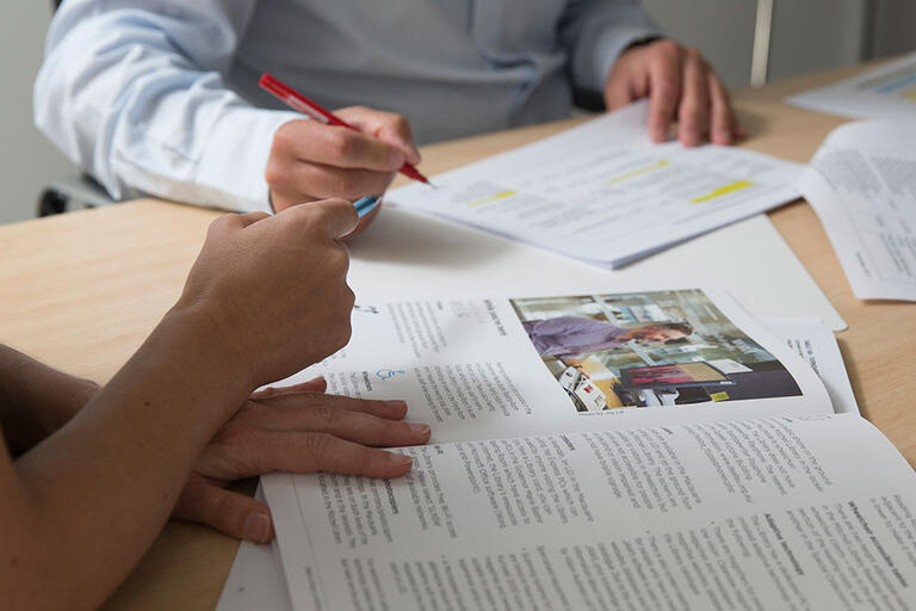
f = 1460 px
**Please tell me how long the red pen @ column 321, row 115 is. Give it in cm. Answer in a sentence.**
Lengthwise, the red pen @ column 321, row 115 comes in at around 12.9 centimeters.

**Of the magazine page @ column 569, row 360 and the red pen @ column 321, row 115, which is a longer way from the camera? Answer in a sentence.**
When the magazine page @ column 569, row 360 and the red pen @ column 321, row 115 are compared by camera distance, the farther is the red pen.

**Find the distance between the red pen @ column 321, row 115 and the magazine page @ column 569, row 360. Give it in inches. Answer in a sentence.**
The straight-line distance between the red pen @ column 321, row 115 and the magazine page @ column 569, row 360 is 10.2 inches.

